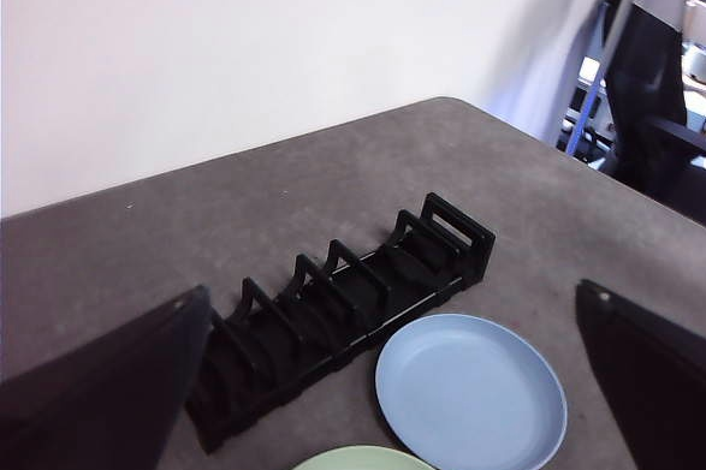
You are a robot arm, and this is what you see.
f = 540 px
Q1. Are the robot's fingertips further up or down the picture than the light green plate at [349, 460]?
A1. Up.

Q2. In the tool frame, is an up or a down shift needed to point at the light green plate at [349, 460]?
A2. Down.

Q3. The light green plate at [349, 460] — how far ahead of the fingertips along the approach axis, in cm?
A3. 26.1 cm.

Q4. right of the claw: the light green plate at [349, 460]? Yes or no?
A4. No.

